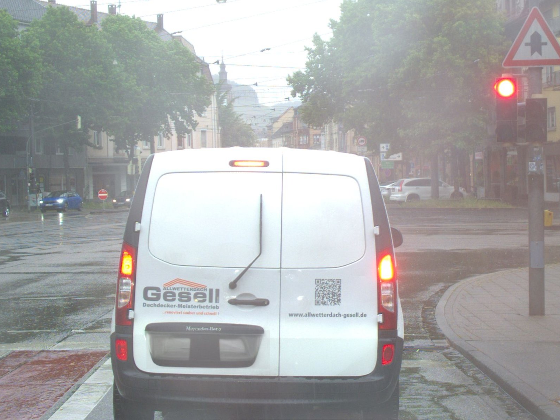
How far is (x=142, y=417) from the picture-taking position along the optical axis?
6.81 metres

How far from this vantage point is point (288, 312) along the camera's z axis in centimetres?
683

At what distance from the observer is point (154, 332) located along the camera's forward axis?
22.5 feet

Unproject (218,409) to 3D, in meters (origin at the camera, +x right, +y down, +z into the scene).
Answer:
(-0.35, 1.12, 6.79)

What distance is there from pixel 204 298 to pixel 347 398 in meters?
0.99

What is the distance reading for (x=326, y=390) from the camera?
678 centimetres

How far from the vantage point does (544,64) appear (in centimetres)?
1465

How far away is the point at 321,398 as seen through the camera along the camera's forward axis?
680 centimetres

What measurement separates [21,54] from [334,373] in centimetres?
7538

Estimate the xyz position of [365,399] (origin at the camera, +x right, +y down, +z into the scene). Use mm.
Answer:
(486, 1074, 6848)

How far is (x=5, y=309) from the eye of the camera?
6.67 m

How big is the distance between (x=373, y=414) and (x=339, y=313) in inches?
31.7

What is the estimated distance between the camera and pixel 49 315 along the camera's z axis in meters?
6.83

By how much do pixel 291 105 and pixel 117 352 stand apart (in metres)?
1.73

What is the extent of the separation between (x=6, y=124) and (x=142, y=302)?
75.2 metres

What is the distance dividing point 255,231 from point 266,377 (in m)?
0.83

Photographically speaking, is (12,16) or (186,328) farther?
(12,16)

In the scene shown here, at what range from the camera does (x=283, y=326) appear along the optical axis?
268 inches

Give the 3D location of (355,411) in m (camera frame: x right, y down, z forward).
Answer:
(0.43, 1.14, 6.82)

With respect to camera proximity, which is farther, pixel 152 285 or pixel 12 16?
pixel 12 16

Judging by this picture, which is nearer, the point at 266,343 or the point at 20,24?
the point at 266,343
